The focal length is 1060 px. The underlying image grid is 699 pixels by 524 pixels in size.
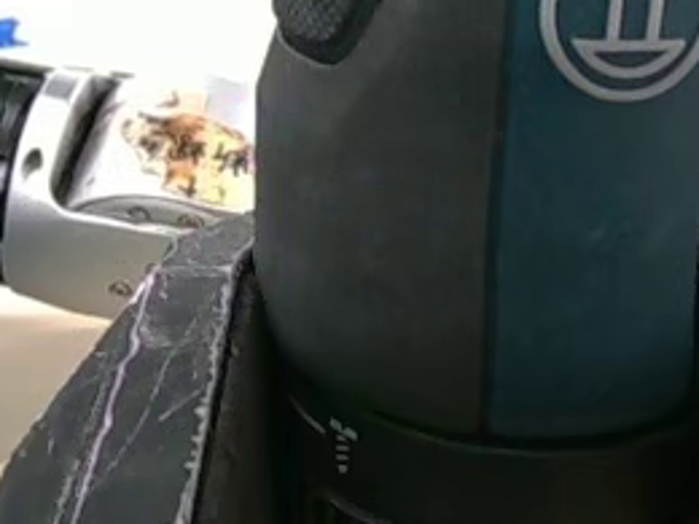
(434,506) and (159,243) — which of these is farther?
(159,243)

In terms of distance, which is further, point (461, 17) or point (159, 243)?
point (159, 243)

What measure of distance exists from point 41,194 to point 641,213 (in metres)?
0.192

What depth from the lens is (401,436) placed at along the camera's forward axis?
7.3 cm

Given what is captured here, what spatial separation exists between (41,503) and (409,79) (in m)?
0.032

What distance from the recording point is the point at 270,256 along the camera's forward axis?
7.5 centimetres

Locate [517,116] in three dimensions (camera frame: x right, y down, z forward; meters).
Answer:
(0.010, -0.009, 0.061)

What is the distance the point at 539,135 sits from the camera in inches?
2.42

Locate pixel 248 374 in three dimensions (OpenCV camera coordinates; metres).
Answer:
(-0.007, 0.007, 0.074)

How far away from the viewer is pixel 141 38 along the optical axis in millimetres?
515

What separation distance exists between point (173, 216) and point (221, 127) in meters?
0.023

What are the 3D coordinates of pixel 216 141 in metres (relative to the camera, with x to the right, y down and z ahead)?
(-0.030, -0.028, 0.239)

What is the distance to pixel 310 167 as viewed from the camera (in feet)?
0.224

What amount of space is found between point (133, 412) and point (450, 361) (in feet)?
0.065

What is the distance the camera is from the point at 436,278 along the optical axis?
0.218 ft

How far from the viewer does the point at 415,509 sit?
76 millimetres

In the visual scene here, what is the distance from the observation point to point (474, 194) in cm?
6.3

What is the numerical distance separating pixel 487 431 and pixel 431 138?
0.82 inches

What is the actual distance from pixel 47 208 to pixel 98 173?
1.3 centimetres

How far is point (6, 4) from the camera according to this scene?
567 mm
